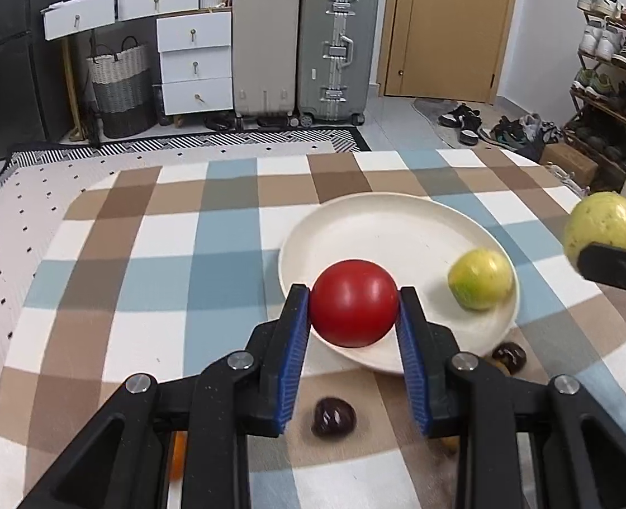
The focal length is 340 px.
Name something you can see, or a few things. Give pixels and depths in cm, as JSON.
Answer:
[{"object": "yellow-green fruit", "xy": [480, 278], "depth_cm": 25.7}, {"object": "red tomato", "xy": [355, 310], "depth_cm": 10.9}, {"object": "cream plate", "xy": [379, 220], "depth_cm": 36.7}]

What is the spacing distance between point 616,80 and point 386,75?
5.132 feet

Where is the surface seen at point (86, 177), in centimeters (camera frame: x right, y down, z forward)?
(-110.9, -32.4, 137.1)

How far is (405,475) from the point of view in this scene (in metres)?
0.191

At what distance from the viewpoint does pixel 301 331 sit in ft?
0.348

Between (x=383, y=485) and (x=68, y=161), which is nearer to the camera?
(x=383, y=485)

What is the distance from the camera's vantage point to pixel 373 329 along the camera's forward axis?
0.365ft

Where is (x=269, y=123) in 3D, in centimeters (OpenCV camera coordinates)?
(-25.2, -70.7, 178.3)

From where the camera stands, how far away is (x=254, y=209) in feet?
1.302

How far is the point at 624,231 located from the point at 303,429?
0.231 meters

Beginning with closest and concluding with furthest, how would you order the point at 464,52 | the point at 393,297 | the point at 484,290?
the point at 393,297
the point at 484,290
the point at 464,52

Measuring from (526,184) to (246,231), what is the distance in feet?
1.401

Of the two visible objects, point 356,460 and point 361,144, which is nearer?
point 356,460

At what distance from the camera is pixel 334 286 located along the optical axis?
114 mm

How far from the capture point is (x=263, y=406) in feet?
0.242

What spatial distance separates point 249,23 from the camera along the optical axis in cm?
138.4

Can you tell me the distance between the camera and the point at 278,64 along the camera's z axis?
1.555 m

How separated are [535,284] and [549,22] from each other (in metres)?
2.496
